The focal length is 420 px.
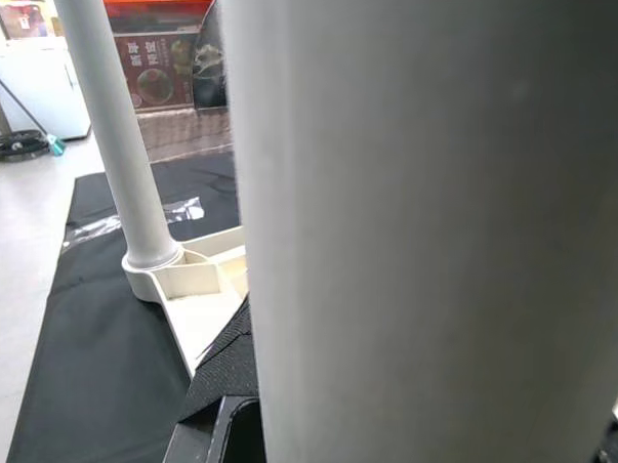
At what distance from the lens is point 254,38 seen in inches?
1.88

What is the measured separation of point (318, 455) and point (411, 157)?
0.156ft

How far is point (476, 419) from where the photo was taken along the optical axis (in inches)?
2.14

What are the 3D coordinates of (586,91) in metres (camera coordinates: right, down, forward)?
(0.029, -0.015, 0.043)

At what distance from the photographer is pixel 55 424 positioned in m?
0.279

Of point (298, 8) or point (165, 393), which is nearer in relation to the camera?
point (298, 8)

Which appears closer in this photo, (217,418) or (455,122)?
(455,122)

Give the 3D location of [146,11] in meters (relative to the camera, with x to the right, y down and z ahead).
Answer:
(-0.414, -0.560, 1.061)

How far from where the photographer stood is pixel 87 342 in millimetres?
345

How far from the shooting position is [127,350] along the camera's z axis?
334 mm

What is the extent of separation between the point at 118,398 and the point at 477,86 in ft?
1.052

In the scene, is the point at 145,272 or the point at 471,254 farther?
the point at 145,272

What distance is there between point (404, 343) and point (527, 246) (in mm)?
18

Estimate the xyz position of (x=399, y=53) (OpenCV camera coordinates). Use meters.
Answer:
(0.010, -0.019, 0.044)

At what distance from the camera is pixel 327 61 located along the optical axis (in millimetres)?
46

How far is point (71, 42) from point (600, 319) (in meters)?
0.343

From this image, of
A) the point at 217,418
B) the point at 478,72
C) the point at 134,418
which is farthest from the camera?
the point at 134,418

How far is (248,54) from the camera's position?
4.9 cm

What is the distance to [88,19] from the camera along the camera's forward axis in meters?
0.286

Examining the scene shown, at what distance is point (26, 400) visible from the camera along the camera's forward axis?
0.299 metres

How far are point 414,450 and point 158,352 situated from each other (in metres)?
0.310

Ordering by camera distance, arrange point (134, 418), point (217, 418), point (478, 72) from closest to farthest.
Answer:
point (478, 72) → point (217, 418) → point (134, 418)

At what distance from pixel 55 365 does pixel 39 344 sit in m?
0.037
